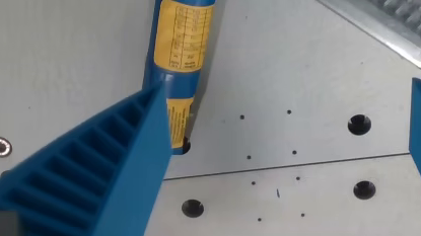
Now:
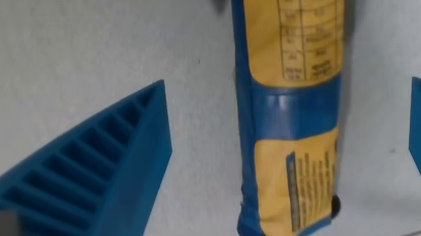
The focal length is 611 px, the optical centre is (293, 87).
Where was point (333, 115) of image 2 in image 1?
[191, 91]
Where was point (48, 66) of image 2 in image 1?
[44, 30]
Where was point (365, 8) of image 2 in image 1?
[222, 41]
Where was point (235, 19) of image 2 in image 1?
[152, 30]
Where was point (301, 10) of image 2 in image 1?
[184, 34]
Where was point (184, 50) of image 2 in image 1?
[121, 39]
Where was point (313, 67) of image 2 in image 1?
[185, 63]
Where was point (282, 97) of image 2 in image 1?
[167, 75]
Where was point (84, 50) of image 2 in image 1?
[67, 26]
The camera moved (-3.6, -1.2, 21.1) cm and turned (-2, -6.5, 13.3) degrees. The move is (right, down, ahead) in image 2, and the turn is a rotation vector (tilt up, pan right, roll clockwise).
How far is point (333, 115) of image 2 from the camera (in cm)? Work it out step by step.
In image 1: (191, 91)
Lens distortion: small
Corrected for the turn = (191, 91) rotated by (2, 6.5, -13.3) degrees = (262, 85)
Shift in x = 262 - 333 = -71 px
Pixels from centre = 262 - 293 = -31 px
Depth = (focal length × move right - pixels from centre × move ahead) / shift = (611 × (-3.6) - (-31) × 21.1) / (-71) = (-2199.6 - (-654.1)) / (-71) = -1545.5 / (-71) = 21.8 cm
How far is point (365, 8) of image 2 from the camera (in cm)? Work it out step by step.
In image 1: (222, 41)
Lens distortion: small
Corrected for the turn = (222, 41) rotated by (2, 6.5, -13.3) degrees = (280, 30)
Shift in x = 280 - 365 = -85 px
Pixels from centre = 280 - 293 = -13 px
Depth = (focal length × move right - pixels from centre × move ahead) / shift = (611 × (-3.6) - (-13) × 21.1) / (-85) = (-2199.6 - (-274.3)) / (-85) = -1925.3 / (-85) = 22.7 cm
